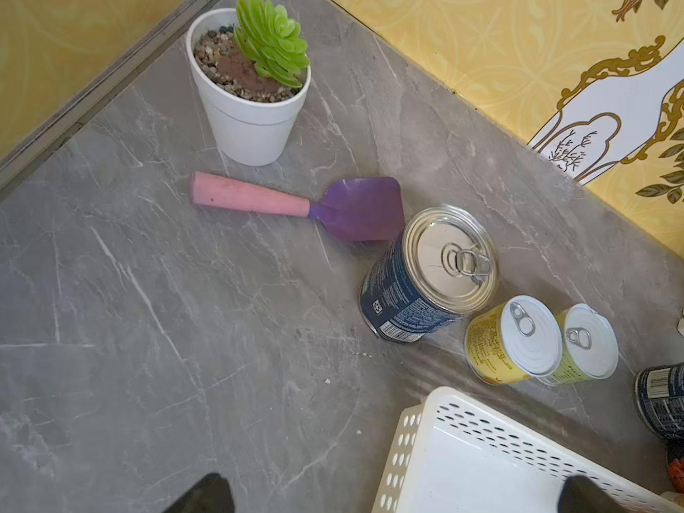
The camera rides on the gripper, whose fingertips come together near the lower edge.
The in-plane displacement between the gripper axis and the pink-handled purple scoop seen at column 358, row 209 amounts to 3.3 cm to the left and 0.2 cm up.
In the left-right direction, the potted succulent seen at column 251, row 66 is displaced from the claw by 11.1 cm to the left.
With respect to the gripper tips, the lateral displacement of the pink handle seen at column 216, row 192 is 14.5 cm to the left.
The forward offset of the pink handle from the gripper's fingertips along the gripper's pointing direction is 23.5 cm.
The pink-handled purple scoop is at a depth of 36.2 cm.
